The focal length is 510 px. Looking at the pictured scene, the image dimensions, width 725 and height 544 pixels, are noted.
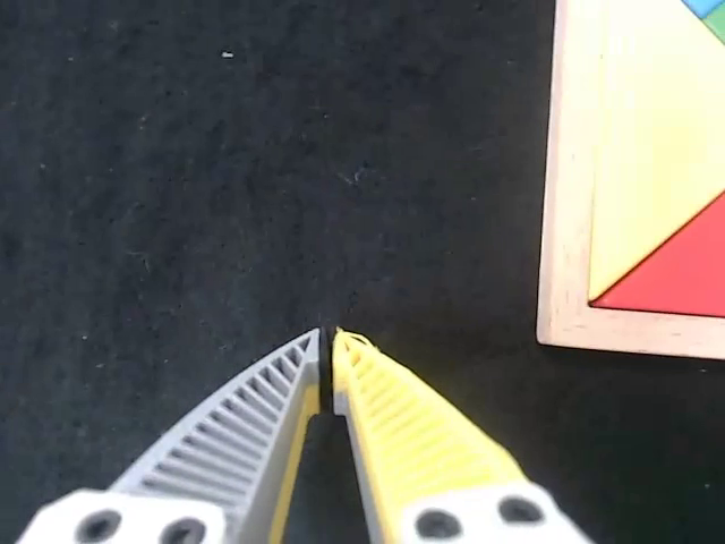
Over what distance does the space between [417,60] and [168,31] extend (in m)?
0.069

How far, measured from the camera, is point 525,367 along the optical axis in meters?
0.132

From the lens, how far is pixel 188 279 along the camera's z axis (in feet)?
0.450

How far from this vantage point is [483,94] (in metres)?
0.138

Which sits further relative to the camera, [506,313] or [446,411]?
[506,313]

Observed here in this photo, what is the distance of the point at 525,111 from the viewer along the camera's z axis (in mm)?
137

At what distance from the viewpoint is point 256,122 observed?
0.460 feet

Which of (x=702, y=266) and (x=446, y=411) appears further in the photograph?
(x=702, y=266)

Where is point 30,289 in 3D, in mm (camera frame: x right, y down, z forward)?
(-86, 6, 138)

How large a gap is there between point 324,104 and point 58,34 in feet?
0.255

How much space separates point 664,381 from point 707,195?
4.9cm

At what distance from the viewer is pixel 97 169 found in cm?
14.1

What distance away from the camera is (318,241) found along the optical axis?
0.448 feet

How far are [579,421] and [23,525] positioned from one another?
14.6 cm

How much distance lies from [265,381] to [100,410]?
0.057 metres

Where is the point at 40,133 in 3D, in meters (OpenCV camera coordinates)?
(-0.085, -0.036, 0.142)

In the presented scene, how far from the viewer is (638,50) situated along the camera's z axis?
0.135m

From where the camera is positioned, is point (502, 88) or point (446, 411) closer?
point (446, 411)

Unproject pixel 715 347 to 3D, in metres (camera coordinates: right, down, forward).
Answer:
(0.091, 0.020, 0.129)

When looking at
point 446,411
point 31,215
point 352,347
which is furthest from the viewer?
point 31,215

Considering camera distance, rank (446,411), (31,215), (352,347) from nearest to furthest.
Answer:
(446,411), (352,347), (31,215)

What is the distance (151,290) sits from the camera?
0.137m

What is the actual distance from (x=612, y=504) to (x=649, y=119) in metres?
0.098
